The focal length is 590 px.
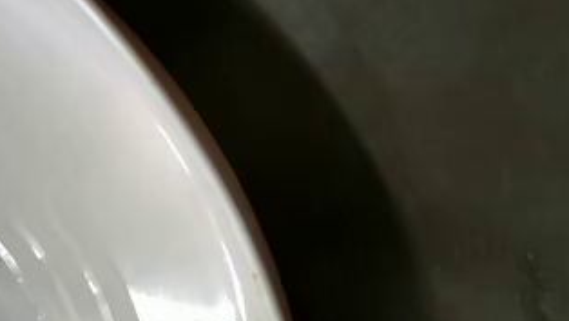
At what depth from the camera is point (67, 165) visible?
9.4 cm

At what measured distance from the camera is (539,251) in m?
0.078

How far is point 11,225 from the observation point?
0.332 ft

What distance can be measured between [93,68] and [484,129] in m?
0.056

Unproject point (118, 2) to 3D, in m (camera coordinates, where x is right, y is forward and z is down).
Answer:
(-0.024, 0.088, -0.023)

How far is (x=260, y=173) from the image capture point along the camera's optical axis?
8.8cm

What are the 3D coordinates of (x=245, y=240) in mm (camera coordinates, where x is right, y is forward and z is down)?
(-6, 86, 12)

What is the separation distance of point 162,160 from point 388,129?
1.31 inches

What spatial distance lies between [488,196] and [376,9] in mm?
29

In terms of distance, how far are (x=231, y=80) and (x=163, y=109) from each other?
1.0cm

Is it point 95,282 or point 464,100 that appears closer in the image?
point 464,100

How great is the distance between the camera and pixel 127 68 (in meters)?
0.086

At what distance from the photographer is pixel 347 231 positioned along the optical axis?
0.283 feet

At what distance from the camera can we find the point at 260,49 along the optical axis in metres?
0.083

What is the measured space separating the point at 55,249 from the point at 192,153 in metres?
0.033

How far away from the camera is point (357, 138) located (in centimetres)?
8.2

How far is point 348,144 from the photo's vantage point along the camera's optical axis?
8.3 centimetres

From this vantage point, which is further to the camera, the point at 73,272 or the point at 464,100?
the point at 73,272

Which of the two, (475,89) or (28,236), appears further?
(28,236)

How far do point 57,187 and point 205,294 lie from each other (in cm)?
3.0

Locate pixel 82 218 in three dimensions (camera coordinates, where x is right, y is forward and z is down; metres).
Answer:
(-0.033, 0.096, 0.010)
